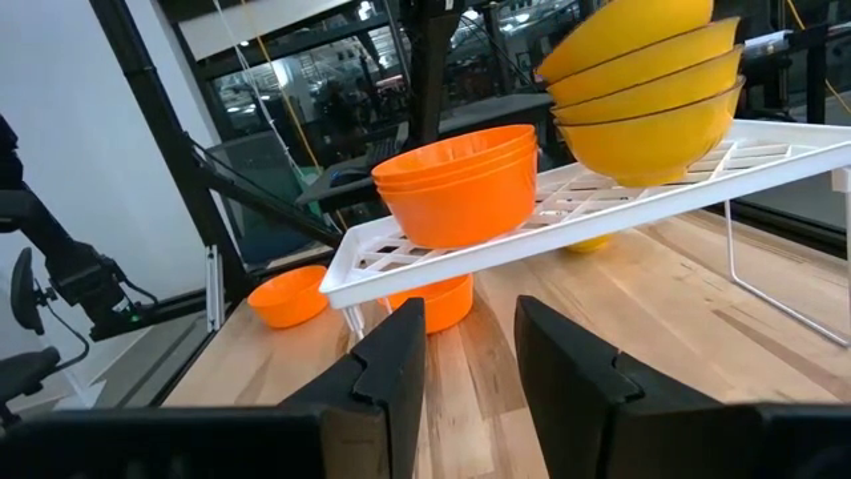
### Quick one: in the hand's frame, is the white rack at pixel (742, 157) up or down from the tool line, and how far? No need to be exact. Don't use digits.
Up: four millimetres.

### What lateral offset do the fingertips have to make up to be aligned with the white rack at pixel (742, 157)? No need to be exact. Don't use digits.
Right: two hundred fifteen millimetres.

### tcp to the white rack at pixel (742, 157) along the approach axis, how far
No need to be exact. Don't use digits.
Two hundred twelve millimetres.

